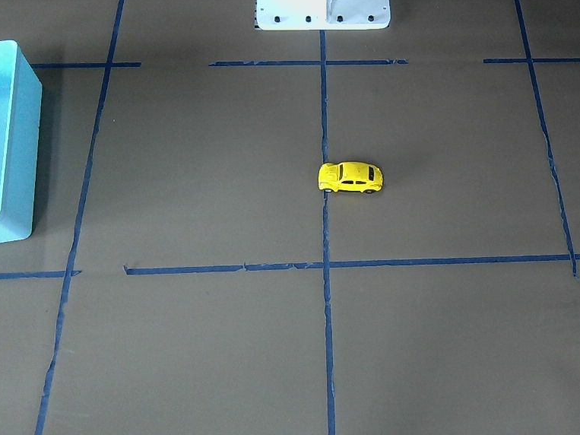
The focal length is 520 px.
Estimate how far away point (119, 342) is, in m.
0.77
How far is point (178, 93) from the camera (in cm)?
95.9
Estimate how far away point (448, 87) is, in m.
0.98
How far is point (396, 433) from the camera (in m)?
0.73
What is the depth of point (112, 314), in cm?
78.5
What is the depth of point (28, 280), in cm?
80.6
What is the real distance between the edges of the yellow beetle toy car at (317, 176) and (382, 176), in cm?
10.9
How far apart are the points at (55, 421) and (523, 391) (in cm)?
66.1
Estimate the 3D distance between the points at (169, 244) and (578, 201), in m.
0.68
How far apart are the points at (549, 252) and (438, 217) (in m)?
0.19
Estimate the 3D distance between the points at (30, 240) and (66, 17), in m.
0.46
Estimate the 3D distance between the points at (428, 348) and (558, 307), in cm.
21.7
